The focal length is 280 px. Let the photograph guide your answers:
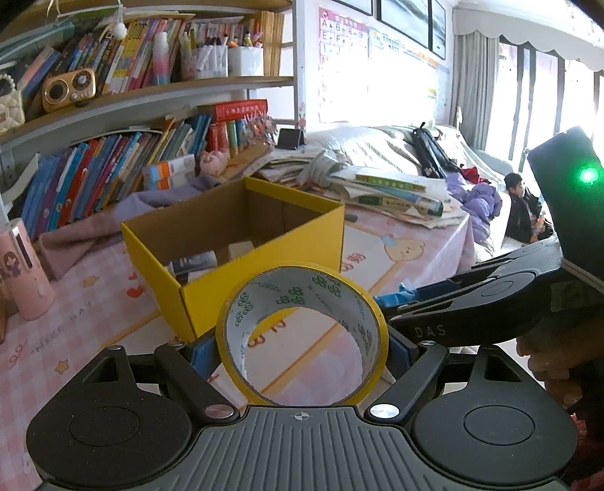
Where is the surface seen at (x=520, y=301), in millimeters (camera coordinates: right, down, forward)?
(90, 17, 91)

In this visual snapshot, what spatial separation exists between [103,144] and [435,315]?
30.46 inches

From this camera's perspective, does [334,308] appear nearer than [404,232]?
Yes

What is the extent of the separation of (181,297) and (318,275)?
0.450 feet

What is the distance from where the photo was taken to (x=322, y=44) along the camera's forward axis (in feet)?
3.714

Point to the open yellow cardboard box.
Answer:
(226,282)

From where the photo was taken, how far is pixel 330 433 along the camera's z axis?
0.174ft

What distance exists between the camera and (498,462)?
3.5 cm

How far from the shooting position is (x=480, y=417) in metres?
0.050

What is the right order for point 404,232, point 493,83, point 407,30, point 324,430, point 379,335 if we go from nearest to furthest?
point 324,430 < point 379,335 < point 404,232 < point 407,30 < point 493,83

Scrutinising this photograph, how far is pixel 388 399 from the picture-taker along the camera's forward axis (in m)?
0.064

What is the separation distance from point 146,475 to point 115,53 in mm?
821

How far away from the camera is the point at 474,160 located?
2.106 m

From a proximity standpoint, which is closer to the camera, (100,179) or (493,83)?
(100,179)

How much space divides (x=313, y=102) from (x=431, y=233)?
3.460 feet

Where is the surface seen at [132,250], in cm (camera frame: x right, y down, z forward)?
(-22.8, -1.4, 32.8)

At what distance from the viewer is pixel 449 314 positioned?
115mm

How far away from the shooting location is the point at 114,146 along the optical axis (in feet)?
1.838

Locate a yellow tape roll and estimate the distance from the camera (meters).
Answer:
(372,321), 0.125 meters
